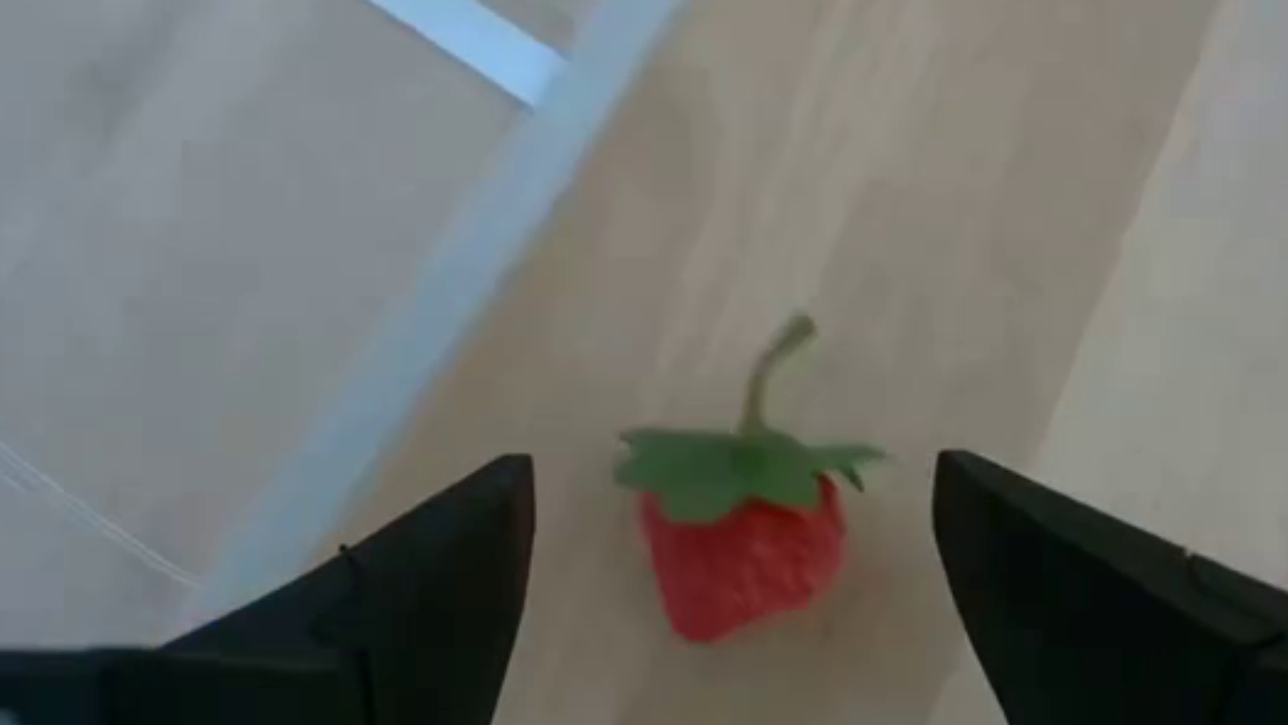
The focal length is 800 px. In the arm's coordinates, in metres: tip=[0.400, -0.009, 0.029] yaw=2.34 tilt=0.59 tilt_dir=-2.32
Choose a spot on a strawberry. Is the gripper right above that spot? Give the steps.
Strawberry: at (740, 513)
Where the gripper would land: (729, 488)
Error right in the image ~ 0.001 m
Error up in the image ~ -0.004 m
Image right, in the arm's axes = (cos(yaw), sin(yaw)) = (cos(2.34), sin(2.34)) = (-0.696, 0.718)
Image up, in the arm's axes = (-sin(yaw), cos(yaw)) = (-0.718, -0.696)
Move = error right * image right + error up * image up = 0.001 * (-0.696, 0.718) + (-0.004) * (-0.718, -0.696) = (0.002, 0.004) m
New position = tip + move = (0.400, -0.009) + (0.002, 0.004) = (0.402, -0.005) m
Distance to move = sqrt(0.002**2 + 0.004**2) = 0.004 m
Lined up (within 0.02 m)? 0.004 < 0.02, so yes
